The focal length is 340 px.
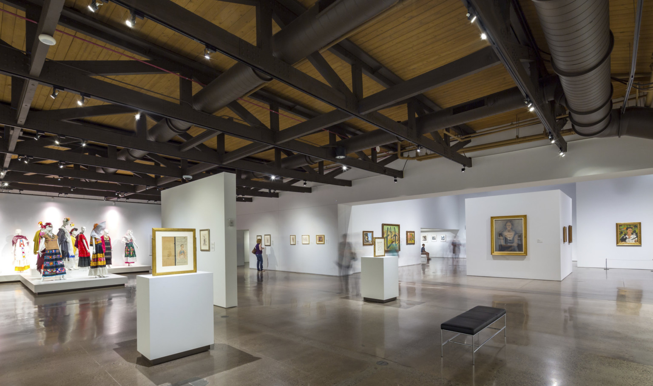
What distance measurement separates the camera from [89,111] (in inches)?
236

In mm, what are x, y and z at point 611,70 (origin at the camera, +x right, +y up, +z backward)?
(4936, 2120, -5945)

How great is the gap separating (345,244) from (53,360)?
10.7 metres

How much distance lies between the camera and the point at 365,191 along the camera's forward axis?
13.2 metres

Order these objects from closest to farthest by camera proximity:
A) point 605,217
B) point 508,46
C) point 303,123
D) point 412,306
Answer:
1. point 508,46
2. point 303,123
3. point 412,306
4. point 605,217

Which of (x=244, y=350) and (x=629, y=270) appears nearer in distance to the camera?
(x=244, y=350)

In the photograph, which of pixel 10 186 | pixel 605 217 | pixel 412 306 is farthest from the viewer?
pixel 605 217

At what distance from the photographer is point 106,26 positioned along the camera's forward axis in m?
4.24

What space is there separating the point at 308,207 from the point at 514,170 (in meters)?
8.70

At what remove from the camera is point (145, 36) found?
15.0 ft

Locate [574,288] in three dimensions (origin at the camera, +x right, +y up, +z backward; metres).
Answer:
(7.39, -2.85, -10.23)

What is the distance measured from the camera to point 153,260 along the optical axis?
4.92 metres

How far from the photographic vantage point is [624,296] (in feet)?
29.3

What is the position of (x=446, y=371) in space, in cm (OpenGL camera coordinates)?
(147, -219, -421)

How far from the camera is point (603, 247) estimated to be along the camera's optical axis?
16328 millimetres

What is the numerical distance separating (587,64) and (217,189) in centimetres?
742

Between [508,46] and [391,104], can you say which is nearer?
[508,46]

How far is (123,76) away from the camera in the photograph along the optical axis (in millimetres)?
5559

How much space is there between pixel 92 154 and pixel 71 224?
5055 mm

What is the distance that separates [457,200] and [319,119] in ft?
69.9

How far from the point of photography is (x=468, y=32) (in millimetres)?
4566

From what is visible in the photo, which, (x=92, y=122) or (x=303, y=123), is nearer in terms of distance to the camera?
(x=303, y=123)

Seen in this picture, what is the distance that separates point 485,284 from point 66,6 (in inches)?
481
